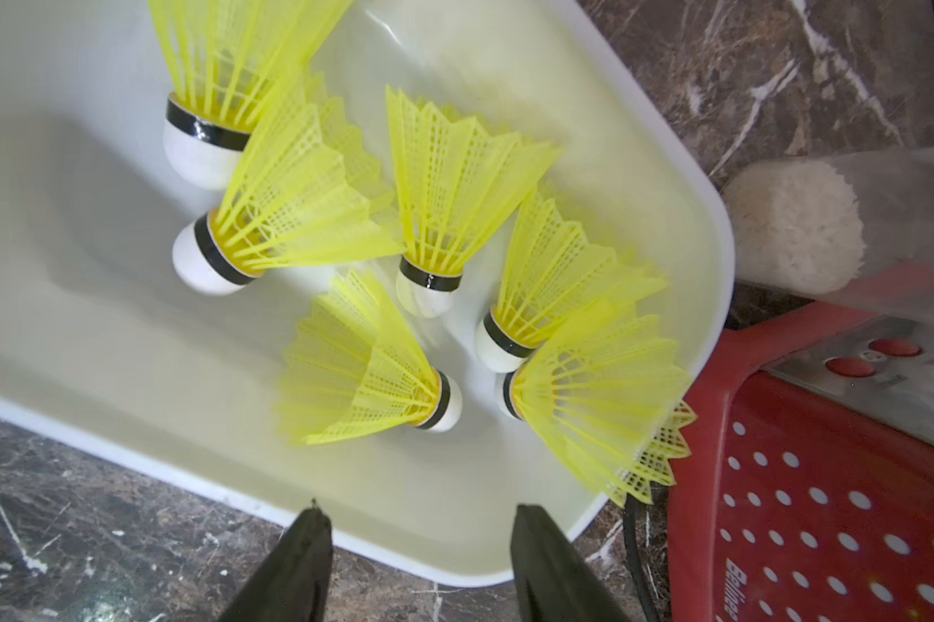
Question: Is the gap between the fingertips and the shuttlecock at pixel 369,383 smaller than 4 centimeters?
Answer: no

